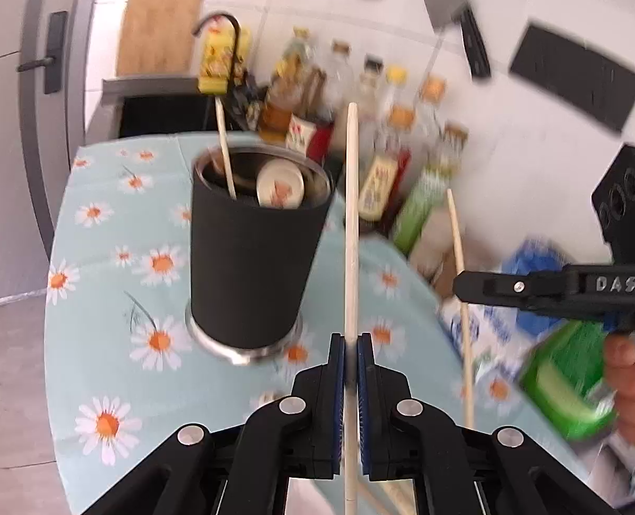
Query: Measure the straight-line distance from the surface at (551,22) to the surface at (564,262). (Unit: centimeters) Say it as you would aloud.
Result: Thirty-two centimetres.
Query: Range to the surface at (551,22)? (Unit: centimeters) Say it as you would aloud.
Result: Twenty-five centimetres.
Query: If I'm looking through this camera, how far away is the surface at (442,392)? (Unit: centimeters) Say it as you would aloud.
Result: Thirty-one centimetres.
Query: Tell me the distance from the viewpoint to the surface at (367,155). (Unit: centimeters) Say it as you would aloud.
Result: Fifty-two centimetres.
